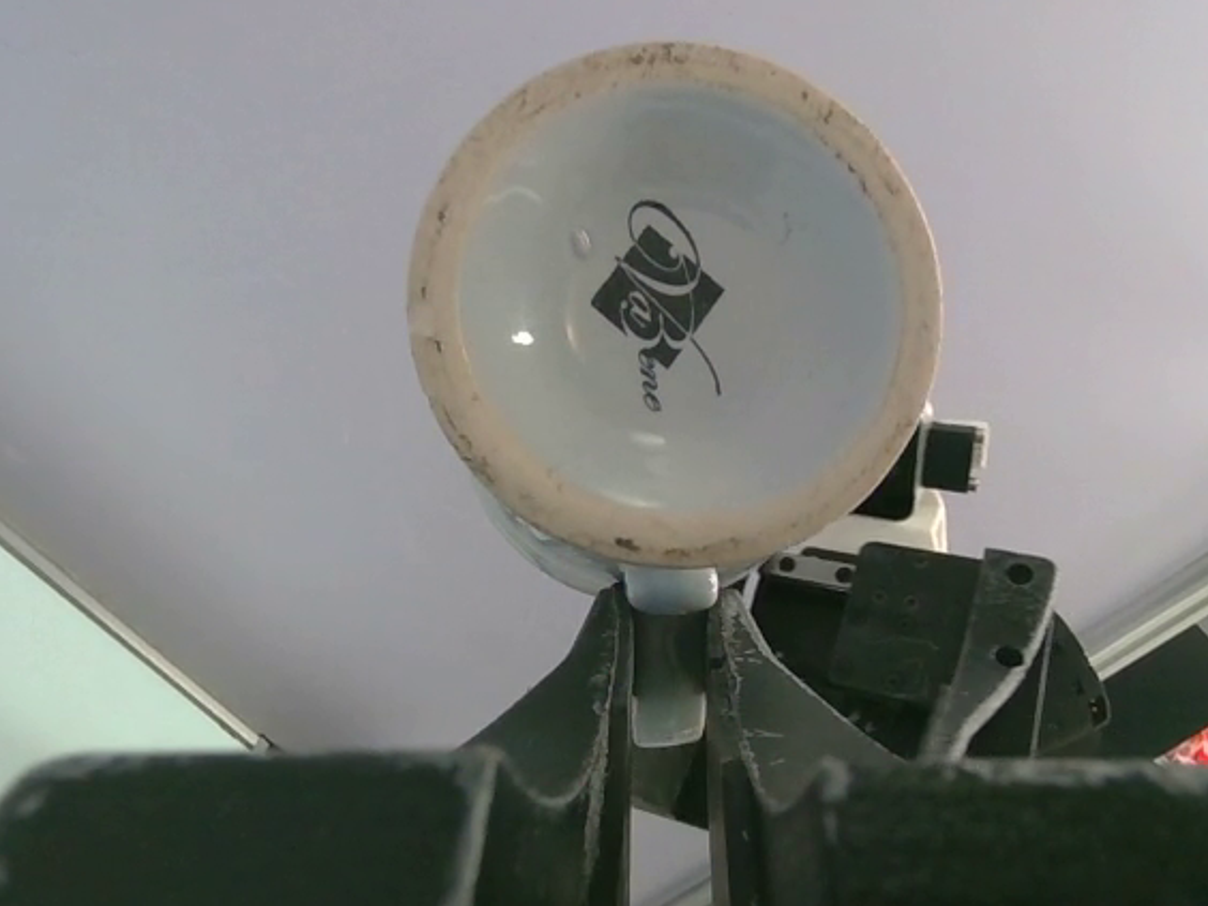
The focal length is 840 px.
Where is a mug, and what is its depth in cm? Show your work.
Position in the image: (680, 313)
Endpoints: (522, 88), (820, 528)
Size in pixels = sqrt((820 - 522)**2 + (528 - 88)**2) = 531 px
Real size ~ 5.9 cm
Distance from the camera = focal length * real size / size in pixels = 840 * 5.9 / 531 = 9.3 cm
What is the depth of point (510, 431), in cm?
9.5
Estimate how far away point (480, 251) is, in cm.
9.2
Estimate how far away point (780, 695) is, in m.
0.094
